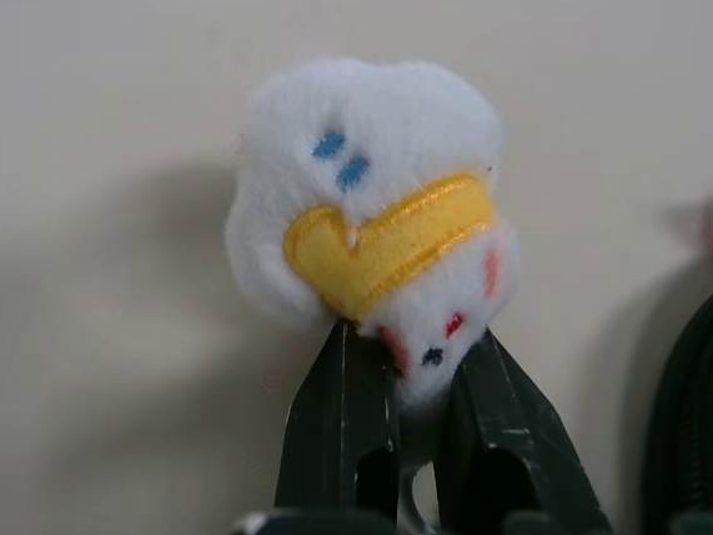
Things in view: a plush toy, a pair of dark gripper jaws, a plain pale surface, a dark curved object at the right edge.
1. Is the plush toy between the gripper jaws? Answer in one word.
Yes
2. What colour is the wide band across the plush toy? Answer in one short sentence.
The band is yellow.
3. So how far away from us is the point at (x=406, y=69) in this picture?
Roughly 83 millimeters.
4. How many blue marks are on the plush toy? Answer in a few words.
Two blue marks
